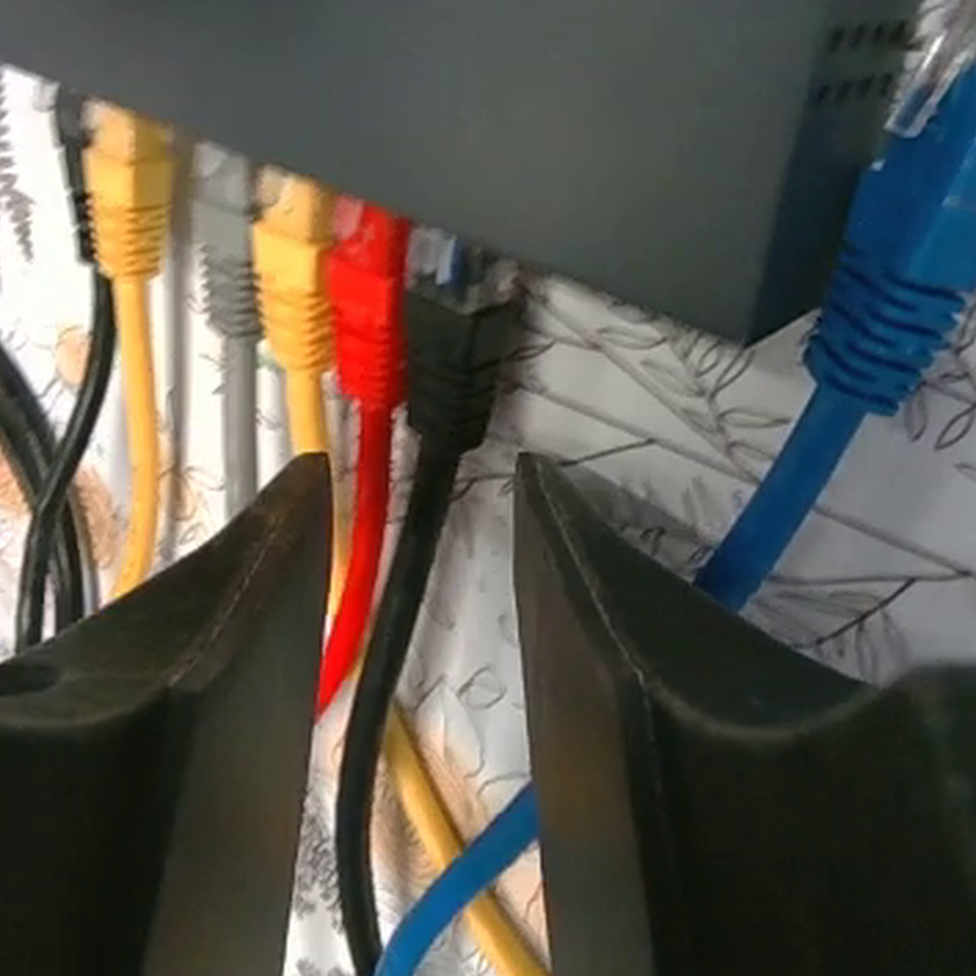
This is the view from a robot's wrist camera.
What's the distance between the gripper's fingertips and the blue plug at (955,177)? 7.9 cm away.
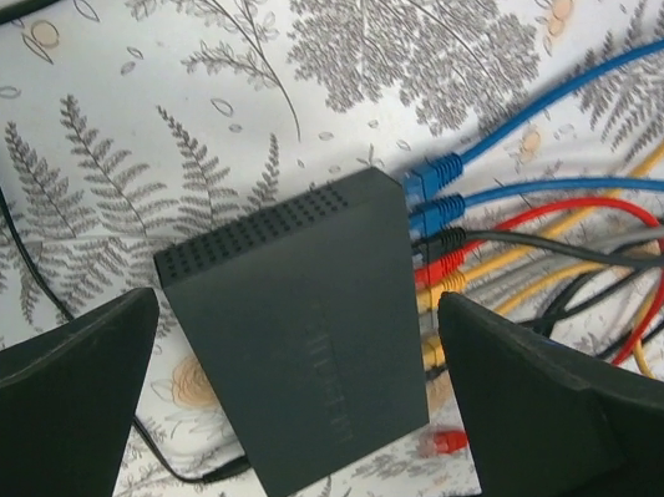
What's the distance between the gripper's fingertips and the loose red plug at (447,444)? 23.6 cm away.
